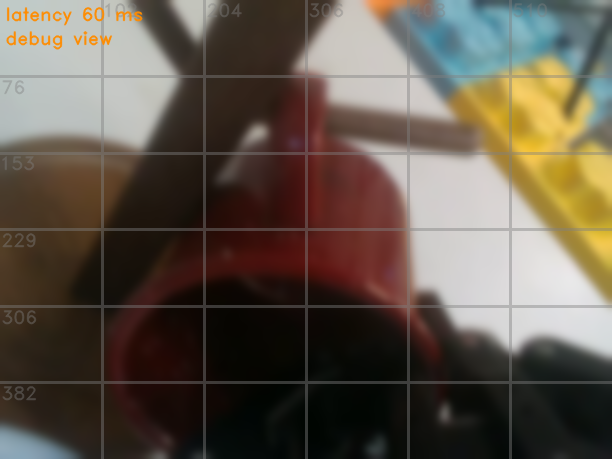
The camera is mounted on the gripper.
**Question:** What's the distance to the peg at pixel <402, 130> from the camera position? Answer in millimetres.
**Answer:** 164 millimeters.

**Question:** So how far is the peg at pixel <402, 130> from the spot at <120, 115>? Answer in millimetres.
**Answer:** 209 millimeters.

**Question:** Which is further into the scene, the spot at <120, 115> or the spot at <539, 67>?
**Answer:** The spot at <539, 67>.

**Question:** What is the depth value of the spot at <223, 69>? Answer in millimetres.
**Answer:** 152 millimeters.

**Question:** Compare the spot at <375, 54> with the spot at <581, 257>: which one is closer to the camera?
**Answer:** The spot at <375, 54>.

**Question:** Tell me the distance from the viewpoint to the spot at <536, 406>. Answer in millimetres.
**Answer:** 103 millimeters.

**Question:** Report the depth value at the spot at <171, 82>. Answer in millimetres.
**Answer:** 359 millimeters.

